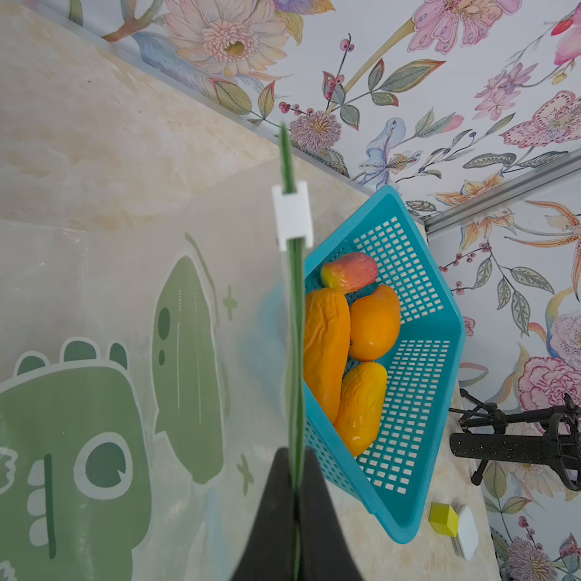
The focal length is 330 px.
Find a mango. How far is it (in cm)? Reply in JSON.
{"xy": [350, 273], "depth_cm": 45.8}
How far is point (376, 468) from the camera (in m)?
0.388
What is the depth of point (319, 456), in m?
0.363
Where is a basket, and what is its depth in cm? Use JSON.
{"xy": [386, 477], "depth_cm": 37.4}
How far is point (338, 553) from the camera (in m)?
0.061
